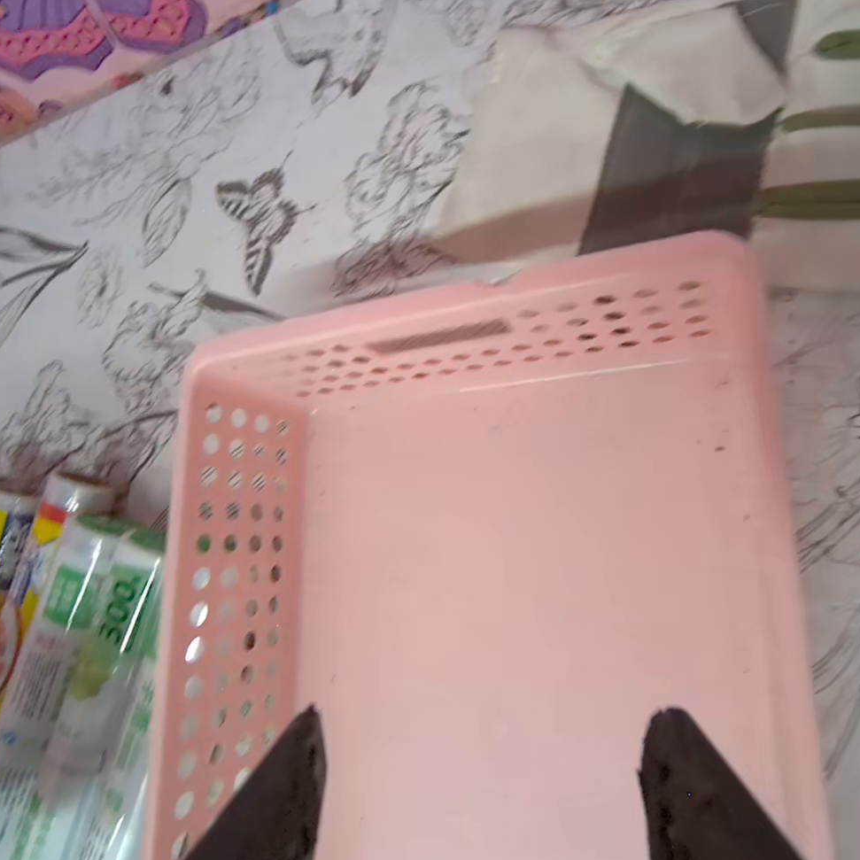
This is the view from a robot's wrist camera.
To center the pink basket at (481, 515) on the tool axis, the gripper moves 0.5 centimeters to the left and 8.8 centimeters down.
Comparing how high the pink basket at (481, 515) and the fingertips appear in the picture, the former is higher.
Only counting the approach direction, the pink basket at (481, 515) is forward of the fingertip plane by 17.8 centimeters.
